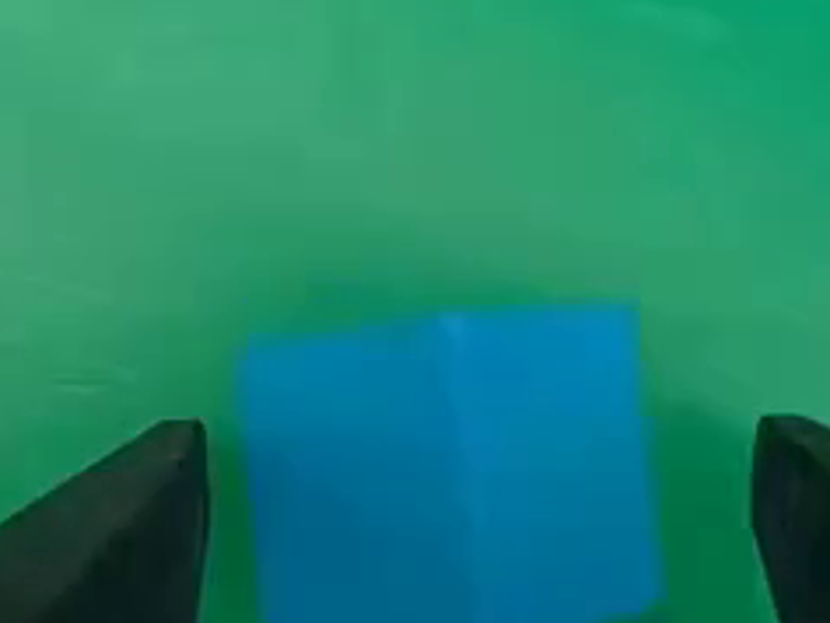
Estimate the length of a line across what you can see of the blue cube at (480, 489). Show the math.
Physical size ≈ 3.9 cm
Opposite edges: (251, 504), (653, 479)
Size in pixels = √((653 − 251)² + (504 − 479)²) = 403 px
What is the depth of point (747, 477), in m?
0.11
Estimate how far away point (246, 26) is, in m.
0.12
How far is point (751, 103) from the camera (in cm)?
11.7
